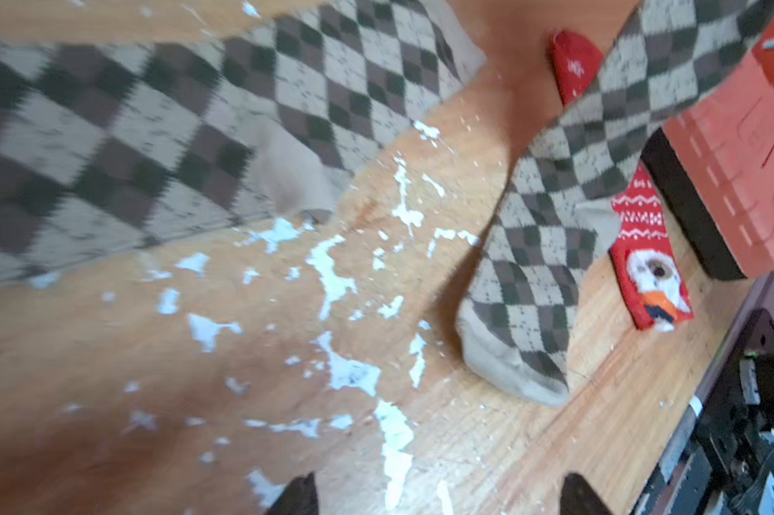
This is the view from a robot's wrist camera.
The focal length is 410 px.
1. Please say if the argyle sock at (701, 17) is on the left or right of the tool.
That's right.
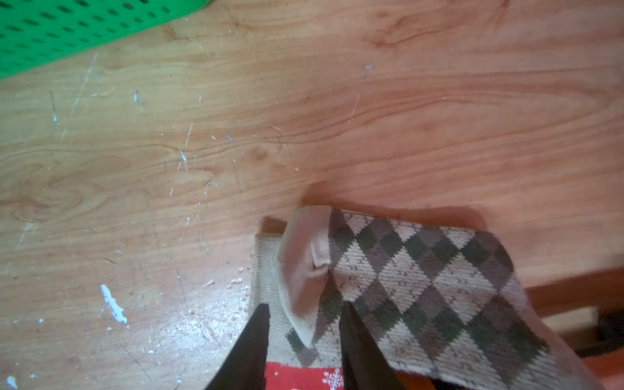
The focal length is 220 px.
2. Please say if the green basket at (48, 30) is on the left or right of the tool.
That's left.
